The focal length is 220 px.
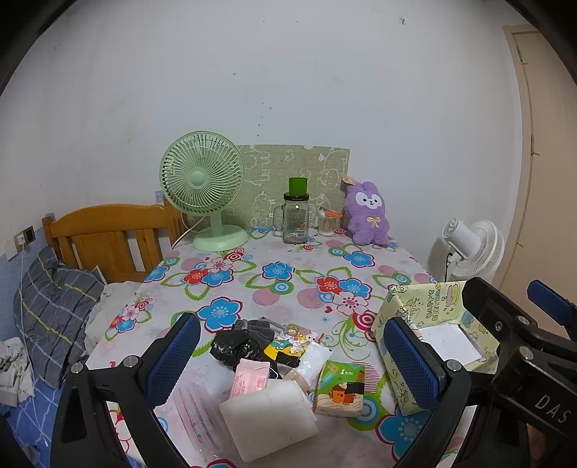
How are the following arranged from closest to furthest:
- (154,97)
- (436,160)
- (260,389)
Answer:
1. (260,389)
2. (154,97)
3. (436,160)

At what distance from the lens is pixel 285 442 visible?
0.165m

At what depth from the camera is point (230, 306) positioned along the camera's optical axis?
38.7 cm

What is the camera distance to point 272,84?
553mm

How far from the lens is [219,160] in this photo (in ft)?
1.486

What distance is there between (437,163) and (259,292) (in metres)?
0.805

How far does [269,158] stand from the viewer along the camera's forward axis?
2.185ft

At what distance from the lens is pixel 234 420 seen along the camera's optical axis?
0.171 m

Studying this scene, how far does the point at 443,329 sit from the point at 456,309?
4.3cm

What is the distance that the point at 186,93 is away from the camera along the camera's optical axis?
0.534 m

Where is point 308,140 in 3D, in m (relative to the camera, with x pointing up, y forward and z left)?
(0.357, 0.646, -0.055)

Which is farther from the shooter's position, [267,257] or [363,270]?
[267,257]

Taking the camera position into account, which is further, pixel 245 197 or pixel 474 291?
pixel 245 197

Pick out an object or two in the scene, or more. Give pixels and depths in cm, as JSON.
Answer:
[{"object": "purple plush rabbit", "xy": [368, 212], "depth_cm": 63.4}, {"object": "wooden headboard", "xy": [108, 238], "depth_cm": 69.0}, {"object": "small jar", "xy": [326, 223], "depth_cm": 68.5}, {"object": "green tissue pack", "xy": [341, 389], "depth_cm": 21.9}, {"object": "white sponge block", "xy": [269, 414], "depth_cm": 17.9}, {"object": "pink packet", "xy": [251, 376], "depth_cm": 22.7}]

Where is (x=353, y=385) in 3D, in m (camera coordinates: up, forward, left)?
(-0.159, 0.221, -0.074)

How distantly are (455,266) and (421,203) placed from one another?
0.957 feet

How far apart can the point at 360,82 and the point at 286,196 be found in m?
0.481

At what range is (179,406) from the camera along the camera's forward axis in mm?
199
